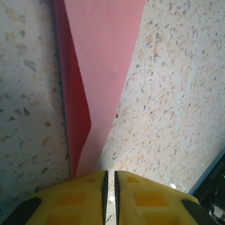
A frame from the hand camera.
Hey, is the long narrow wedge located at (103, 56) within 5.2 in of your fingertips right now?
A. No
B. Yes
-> B.
